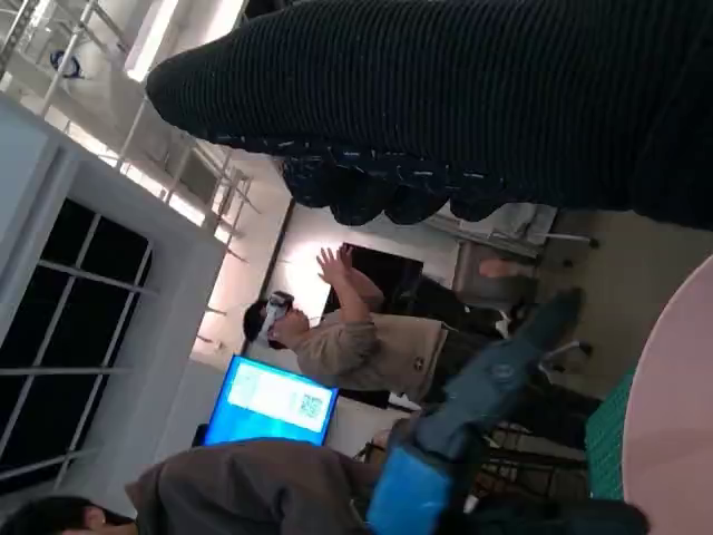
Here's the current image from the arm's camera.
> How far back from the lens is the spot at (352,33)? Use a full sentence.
The range from the camera to the spot at (352,33) is 0.072 m.
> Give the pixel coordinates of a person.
(357,347)
